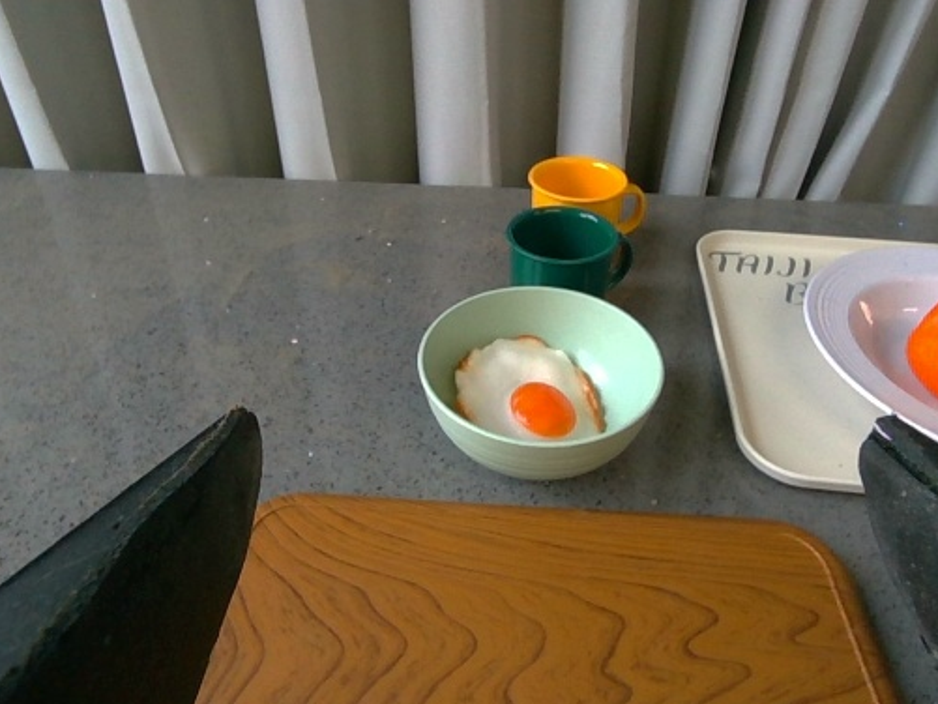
**gap between jaw tips and the wooden cutting board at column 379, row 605? Report lengths in meters. Round it.**
0.25 m

